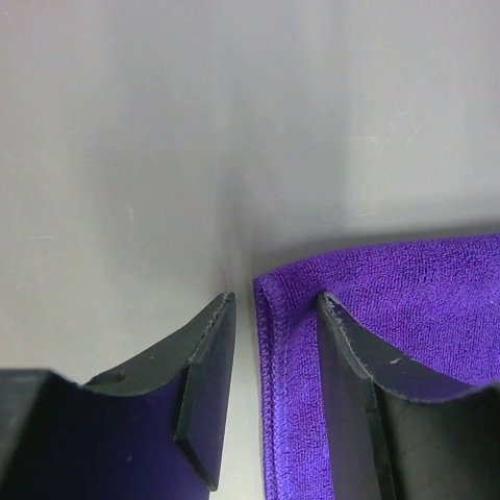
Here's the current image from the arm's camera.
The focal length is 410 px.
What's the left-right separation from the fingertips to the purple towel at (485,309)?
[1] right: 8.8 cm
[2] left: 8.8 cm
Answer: 1
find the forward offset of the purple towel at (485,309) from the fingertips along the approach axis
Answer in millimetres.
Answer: 9 mm
